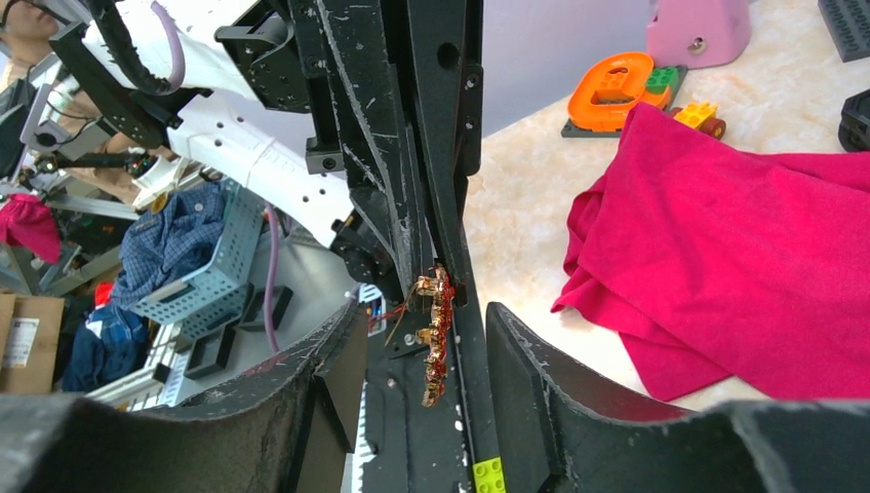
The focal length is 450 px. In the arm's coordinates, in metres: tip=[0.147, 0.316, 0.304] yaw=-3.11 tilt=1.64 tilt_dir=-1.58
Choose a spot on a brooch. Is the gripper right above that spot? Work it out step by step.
Brooch: pixel (435, 339)
Where the gripper would land: (423, 310)
Gap right in the image ≈ 0.007 m
Gap up in the image ≈ -0.017 m
Image right, in the arm's axes = (cos(yaw), sin(yaw)) = (cos(-3.11), sin(-3.11)) = (-1.000, -0.032)
Image up, in the arm's axes = (-sin(yaw), cos(yaw)) = (0.032, -1.000)
Move = gap right × image right + gap up × image up = 0.007 × (-1.000, -0.032) + (-0.017) × (0.032, -1.000) = (-0.008, 0.017) m
Target = tip + move = (0.147, 0.316) + (-0.008, 0.017) = (0.139, 0.333) m
Length of the move = √((-0.008)² + 0.017²) = 0.019 m
Lined up (within 0.02 m)? 0.019 < 0.02, so yes
